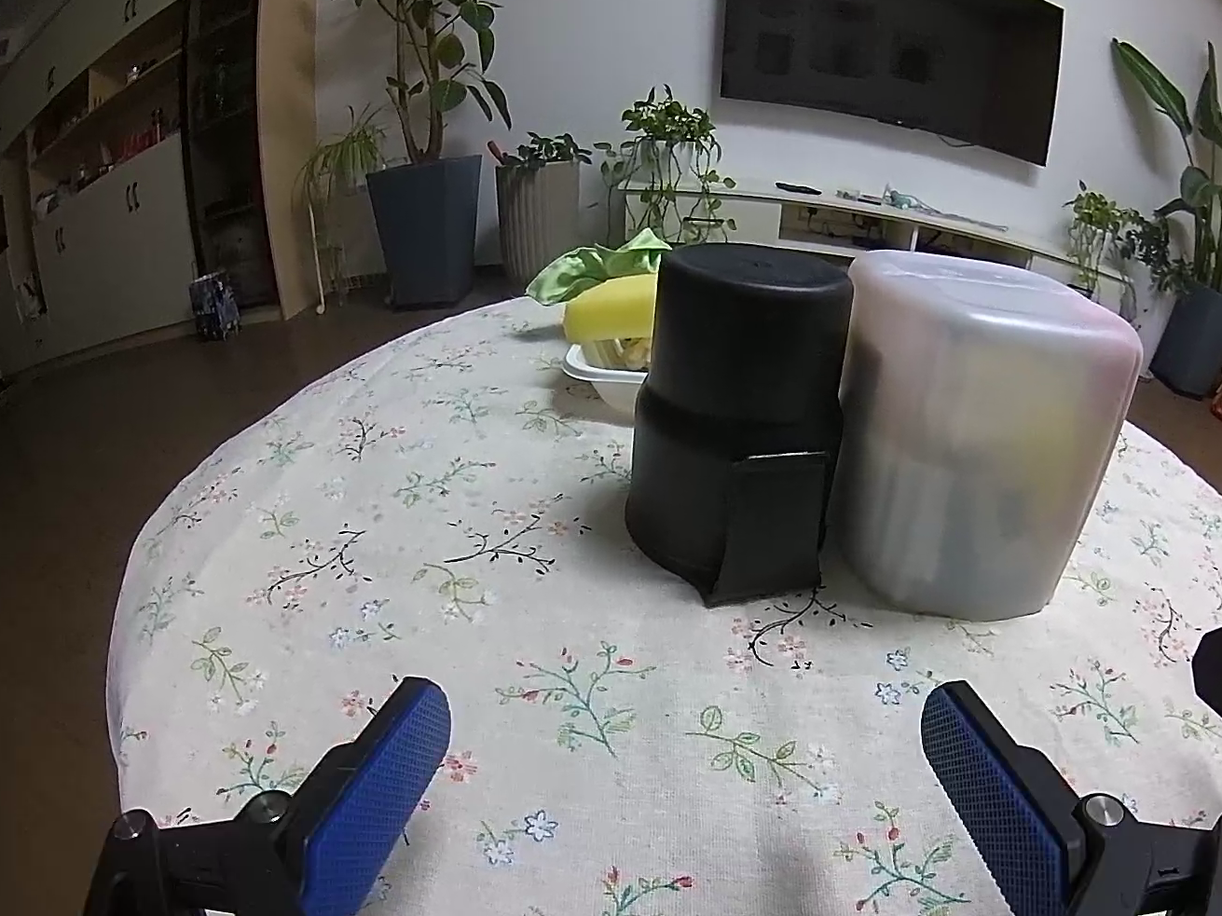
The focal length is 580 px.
> Turn this picture through a full turn: is the frosted plastic bin @ (990, 382) then on the right or left of it?
right
> To approach the frosted plastic bin @ (990, 382), should a gripper at the image's centre head left or right in the picture?
right
